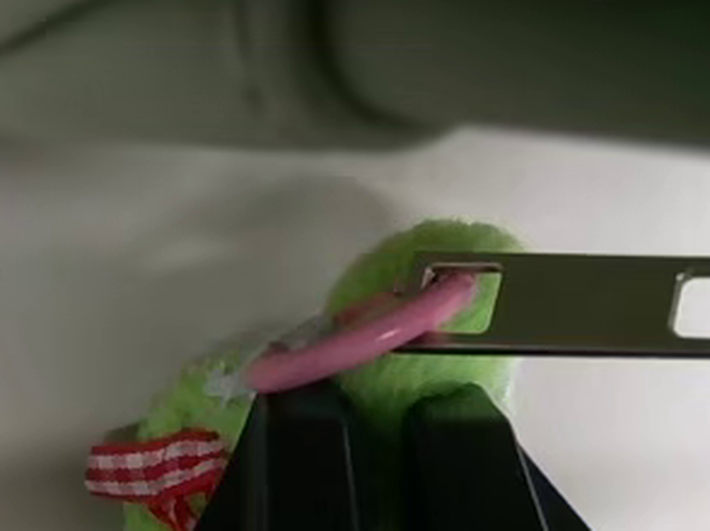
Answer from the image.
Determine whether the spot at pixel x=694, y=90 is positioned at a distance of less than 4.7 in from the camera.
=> Yes
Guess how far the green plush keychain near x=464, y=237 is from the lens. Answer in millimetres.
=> Approximately 89 mm
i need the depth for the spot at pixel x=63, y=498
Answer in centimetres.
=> Approximately 10.3 cm
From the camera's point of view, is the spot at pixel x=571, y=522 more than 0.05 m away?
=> Yes
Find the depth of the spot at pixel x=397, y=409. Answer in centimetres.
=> Approximately 8.2 cm
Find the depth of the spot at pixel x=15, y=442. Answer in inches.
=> Approximately 3.9 in
